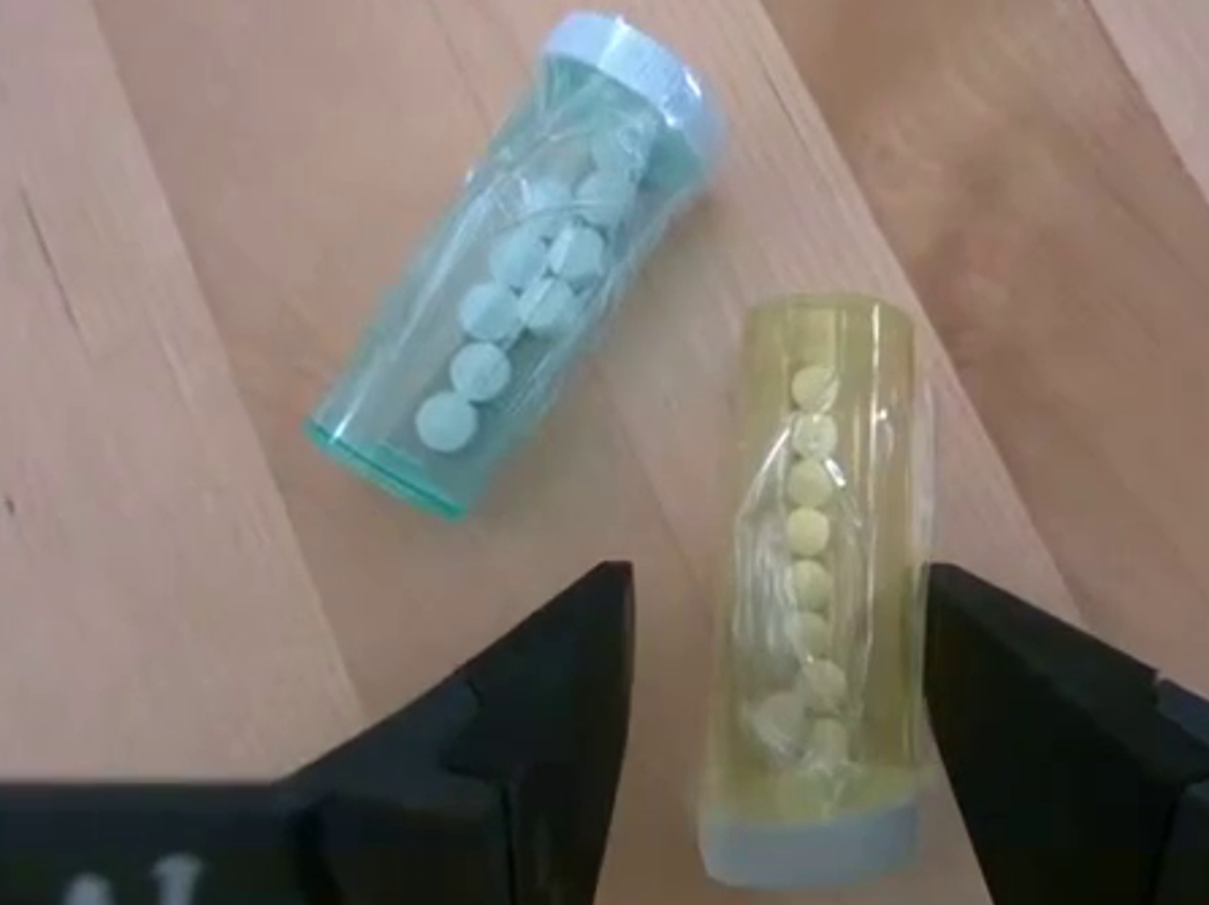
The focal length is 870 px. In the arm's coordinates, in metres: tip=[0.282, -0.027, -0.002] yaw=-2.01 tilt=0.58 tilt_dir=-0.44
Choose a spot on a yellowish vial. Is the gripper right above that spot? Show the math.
Yellowish vial: at (806, 619)
Spot straight below the gripper: (788, 615)
Offset right in the image ≈ 0.002 m
Offset up in the image ≈ 0.000 m
Image right, in the arm's axes = (cos(yaw), sin(yaw)) = (cos(-2.01), sin(-2.01)) = (-0.425, -0.905)
Image up, in the arm's axes = (-sin(yaw), cos(yaw)) = (0.905, -0.425)
Move = offset right × image right + offset up × image up = 0.002 × (-0.425, -0.905) + 0.000 × (0.905, -0.425) = (-0.001, -0.002) m
Goal = tip + move = (0.282, -0.027) + (-0.001, -0.002) = (0.281, -0.029) m
Distance to move = √((-0.001)² + (-0.002)²) = 0.002 m
Lined up (within 0.02 m)? 0.002 < 0.02, so yes
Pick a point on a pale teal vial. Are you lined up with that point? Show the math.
Pale teal vial: at (516, 261)
Spot straight below the gripper: (788, 615)
Offset right in the image ≈ -0.033 m
Offset up in the image ≈ 0.041 m
Image right, in the arm's axes = (cos(yaw), sin(yaw)) = (cos(-2.01), sin(-2.01)) = (-0.425, -0.905)
Image up, in the arm's axes = (-sin(yaw), cos(yaw)) = (0.905, -0.425)
Move = offset right × image right + offset up × image up = -0.033 × (-0.425, -0.905) + 0.041 × (0.905, -0.425) = (0.051, 0.012) m
Goal = tip + move = (0.282, -0.027) + (0.051, 0.012) = (0.333, -0.015) m
Distance to move = √(0.051² + 0.012²) = 0.052 m
Lined up (within 0.02 m)? 0.052 ≥ 0.02, so no
